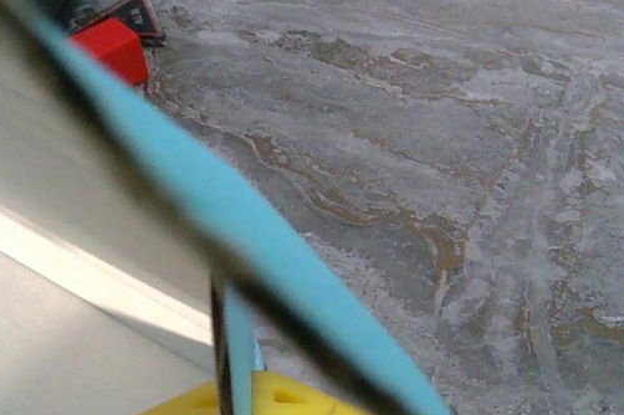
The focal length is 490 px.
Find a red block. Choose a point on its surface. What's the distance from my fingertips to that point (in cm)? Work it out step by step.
Where the fingertips would meet: pixel (248, 401), depth ≈ 9.3 cm
Red block: pixel (107, 40), depth ≈ 27.4 cm
Forward = object depth - fingertip depth = 27.4 - 9.3 = 18.1 cm
Right of the fingertips ≈ -7.8 cm
Down from the fingertips ≈ -13.6 cm
Straight-line distance = √(forward² + right² + down²) = √(18.1² + (-7.8)² + (-13.6)²) = 23.9 cm
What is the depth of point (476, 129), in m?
0.252
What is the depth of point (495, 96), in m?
0.268
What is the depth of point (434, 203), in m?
0.225
